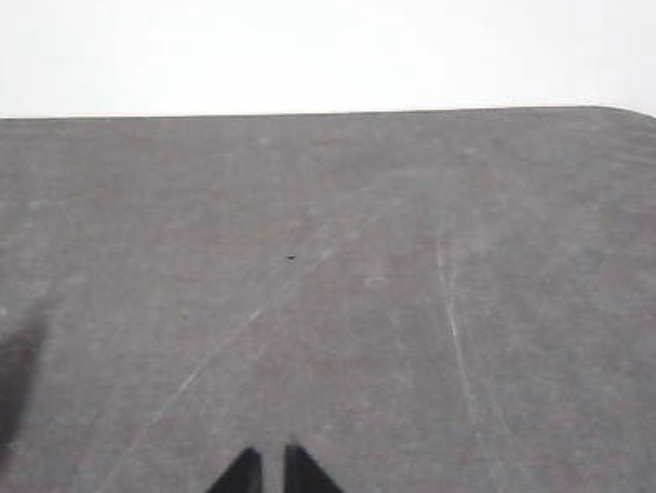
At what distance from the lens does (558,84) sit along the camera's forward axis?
770 mm

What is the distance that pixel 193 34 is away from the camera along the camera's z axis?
690 mm

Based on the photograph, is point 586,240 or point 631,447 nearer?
point 631,447

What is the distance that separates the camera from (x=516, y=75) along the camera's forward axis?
758 mm

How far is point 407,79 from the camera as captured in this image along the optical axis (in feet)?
2.436

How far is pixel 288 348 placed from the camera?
38.0cm

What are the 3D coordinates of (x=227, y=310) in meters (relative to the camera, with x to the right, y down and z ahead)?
(-0.056, 0.035, 0.410)

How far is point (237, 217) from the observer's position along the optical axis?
0.519m

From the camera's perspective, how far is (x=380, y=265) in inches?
18.32

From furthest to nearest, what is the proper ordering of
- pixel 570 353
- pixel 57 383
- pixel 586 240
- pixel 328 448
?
pixel 586 240
pixel 570 353
pixel 57 383
pixel 328 448

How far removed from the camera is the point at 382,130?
70.3 cm

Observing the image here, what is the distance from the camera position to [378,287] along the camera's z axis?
1.448 feet

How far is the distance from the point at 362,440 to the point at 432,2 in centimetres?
50.4

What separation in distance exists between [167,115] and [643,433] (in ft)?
1.713

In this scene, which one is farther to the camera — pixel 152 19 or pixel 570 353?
pixel 152 19

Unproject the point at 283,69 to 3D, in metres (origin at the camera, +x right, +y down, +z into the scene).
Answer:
(-0.042, -0.167, 0.717)

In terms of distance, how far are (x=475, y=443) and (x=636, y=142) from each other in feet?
1.506

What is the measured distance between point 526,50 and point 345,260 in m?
0.384

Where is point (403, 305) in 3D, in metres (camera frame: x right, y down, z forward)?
(0.042, 0.033, 0.425)

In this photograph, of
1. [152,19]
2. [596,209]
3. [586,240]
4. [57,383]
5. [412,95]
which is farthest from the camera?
[412,95]

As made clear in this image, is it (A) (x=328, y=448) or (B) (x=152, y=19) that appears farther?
(B) (x=152, y=19)

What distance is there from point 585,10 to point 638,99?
0.112m

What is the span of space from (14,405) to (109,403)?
0.139 ft
